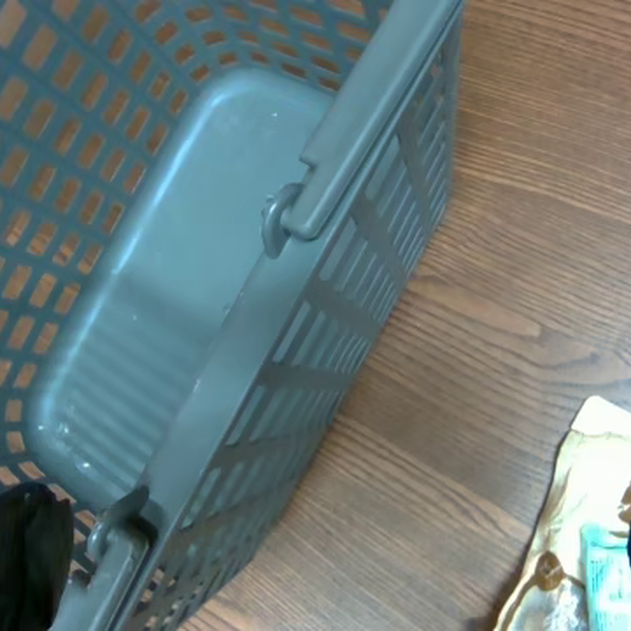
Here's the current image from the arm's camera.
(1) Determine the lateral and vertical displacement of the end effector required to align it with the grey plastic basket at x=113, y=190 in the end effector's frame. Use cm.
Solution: 17.1cm left, 3.3cm down
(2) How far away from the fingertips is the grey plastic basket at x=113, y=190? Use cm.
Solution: 40.5cm
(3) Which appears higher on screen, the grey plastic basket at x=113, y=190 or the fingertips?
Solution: the grey plastic basket at x=113, y=190
